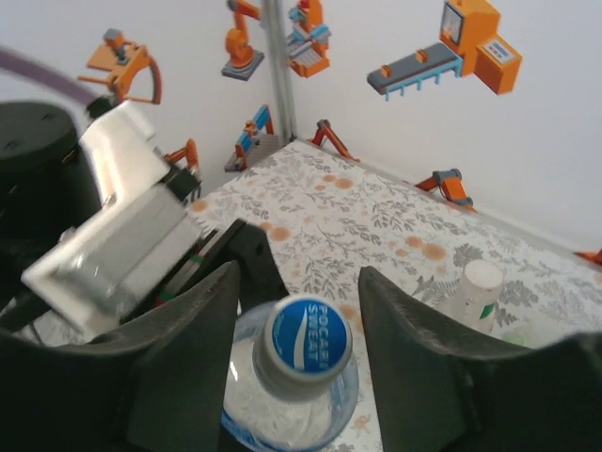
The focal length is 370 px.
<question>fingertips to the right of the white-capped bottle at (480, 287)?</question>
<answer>No.</answer>
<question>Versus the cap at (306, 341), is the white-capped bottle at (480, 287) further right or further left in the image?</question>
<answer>Right.</answer>
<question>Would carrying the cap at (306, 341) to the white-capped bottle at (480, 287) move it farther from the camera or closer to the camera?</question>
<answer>Farther.</answer>
